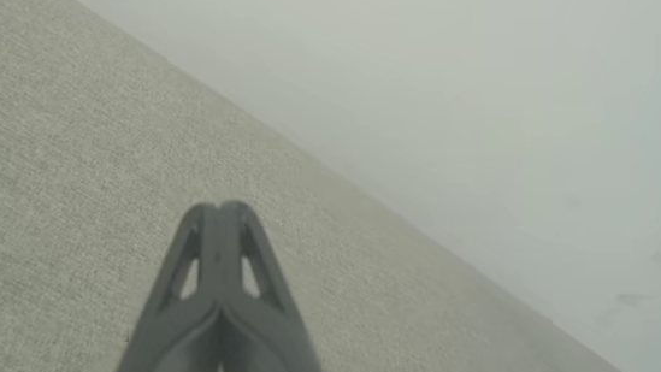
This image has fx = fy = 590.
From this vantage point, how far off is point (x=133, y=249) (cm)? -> approximately 25.3 centimeters
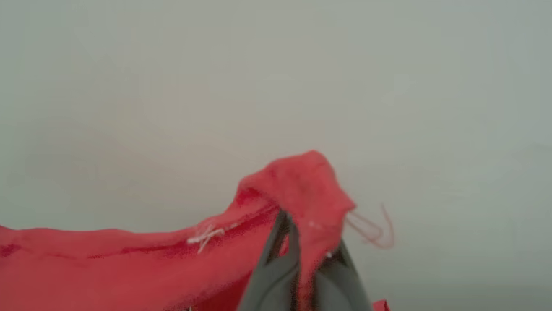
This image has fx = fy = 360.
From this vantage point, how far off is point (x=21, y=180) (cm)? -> approximately 42.3 centimeters
